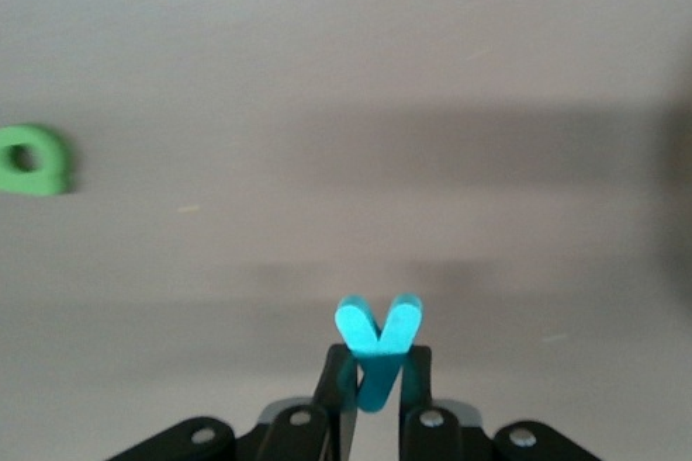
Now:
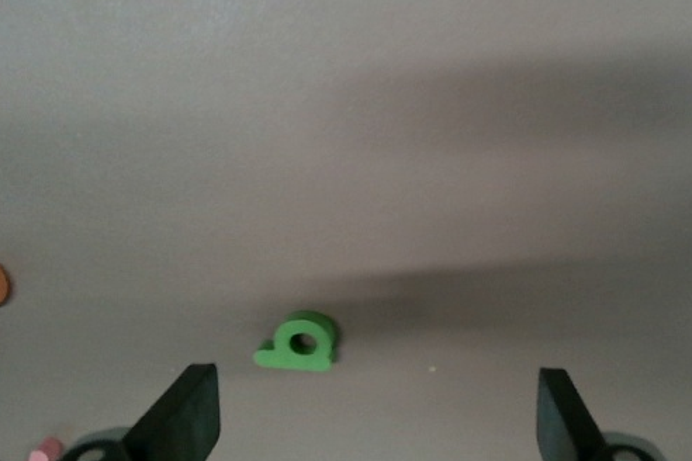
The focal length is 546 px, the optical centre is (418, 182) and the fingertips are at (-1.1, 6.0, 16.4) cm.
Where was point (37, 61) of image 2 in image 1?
out of view
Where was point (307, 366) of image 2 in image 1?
[20, 188]
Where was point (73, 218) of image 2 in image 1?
out of view
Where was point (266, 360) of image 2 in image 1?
out of view
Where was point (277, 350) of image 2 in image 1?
out of view
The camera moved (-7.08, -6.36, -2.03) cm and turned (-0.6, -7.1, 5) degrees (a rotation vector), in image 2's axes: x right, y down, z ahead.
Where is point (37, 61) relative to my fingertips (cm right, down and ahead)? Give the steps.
Match in image 1: out of view, so can't triangulate
Depth ≈ 20.5 cm
Right of the camera ≈ -14.5 cm
Down from the camera ≈ -4.6 cm
From the fingertips = (right, down, depth) − fingertips = (-14.5, -4.6, 20.5) − (-1.1, 6.0, 16.4) = (-13.4, -10.6, 4.1) cm
Between the fingers? no
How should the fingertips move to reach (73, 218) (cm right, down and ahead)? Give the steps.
Match in image 1: out of view, so can't triangulate
Depth ≈ 22.1 cm
Right of the camera = (x − centre x) × depth ÷ focal length = (73 − 418) × 22.1 ÷ 546 = -14.0 cm
Down from the camera = (y − centre y) × depth ÷ focal length = (218 − 182) × 22.1 ÷ 546 = 1.5 cm
From the fingertips = (right, down, depth) − fingertips = (-14.0, 1.5, 22.1) − (-1.1, 6.0, 16.4) = (-12.9, -4.5, 5.7) cm
Between the fingers? no
